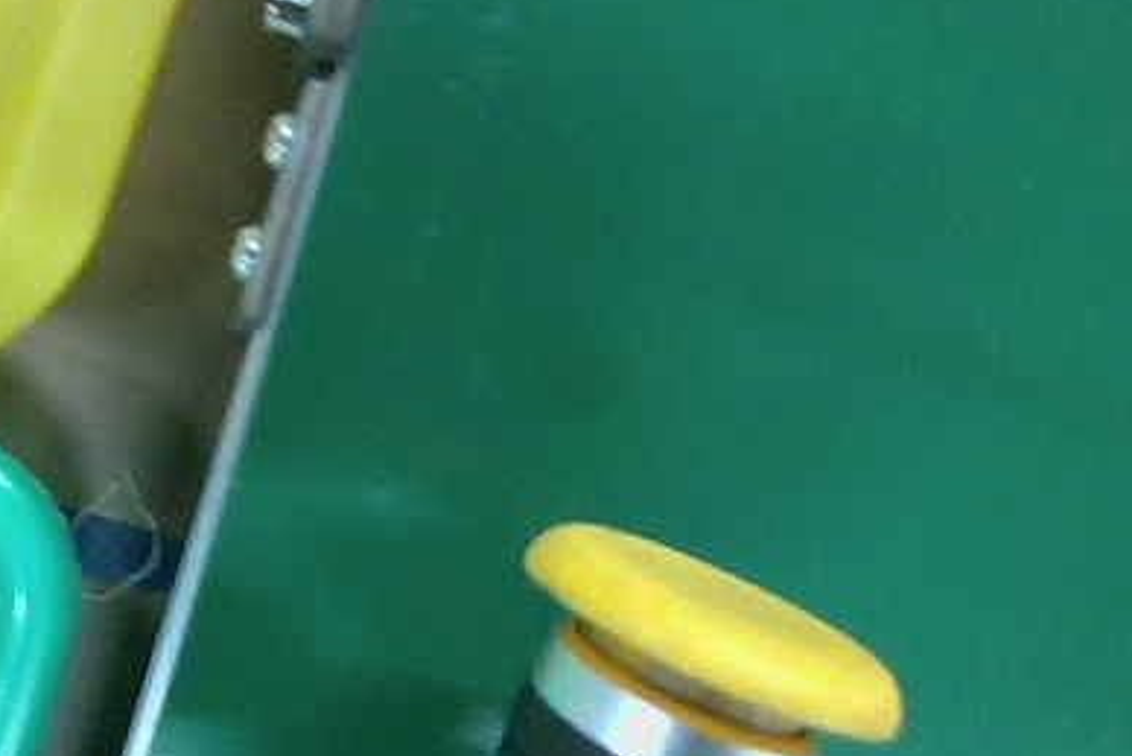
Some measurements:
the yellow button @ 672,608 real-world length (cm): 4
